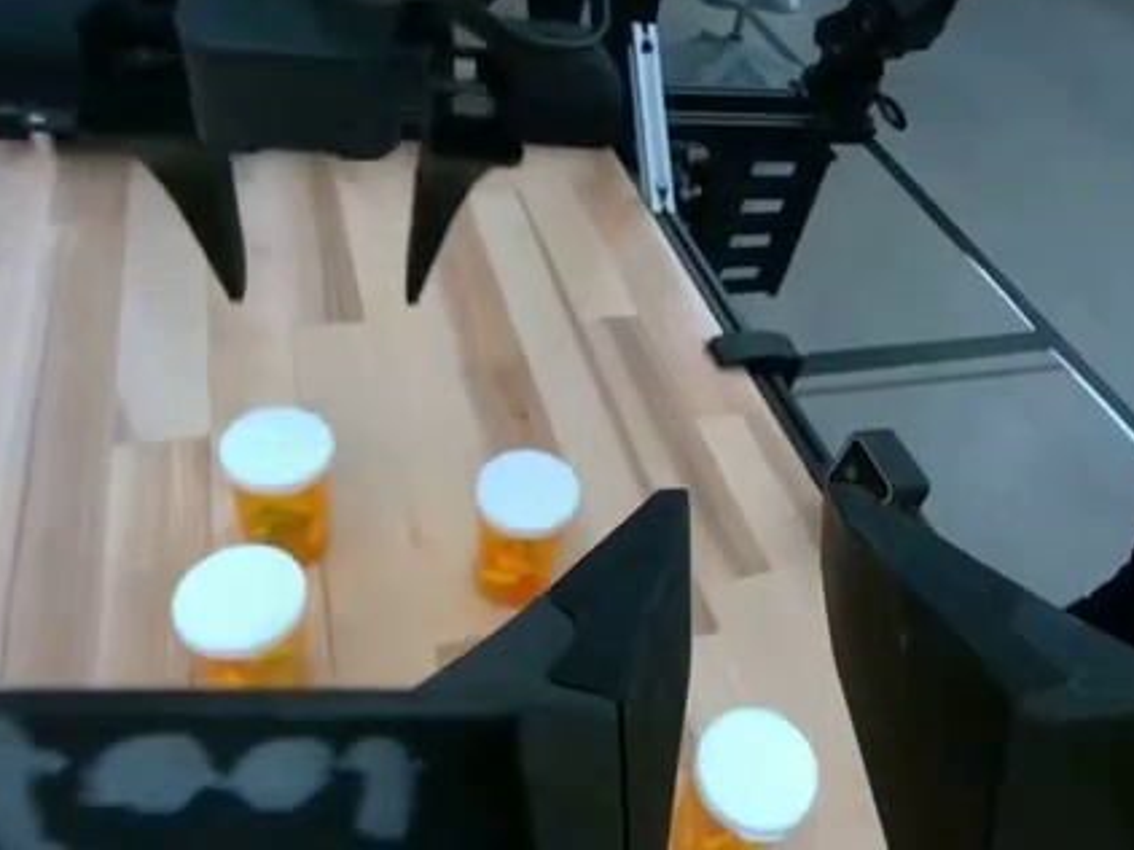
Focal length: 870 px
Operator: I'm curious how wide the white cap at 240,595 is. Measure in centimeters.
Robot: around 4.5 centimeters
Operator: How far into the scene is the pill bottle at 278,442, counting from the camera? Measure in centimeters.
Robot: around 37.5 centimeters
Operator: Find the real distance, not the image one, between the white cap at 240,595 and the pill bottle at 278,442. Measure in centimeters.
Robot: around 7.7 centimeters
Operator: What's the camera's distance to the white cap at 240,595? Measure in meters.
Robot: around 0.320 meters
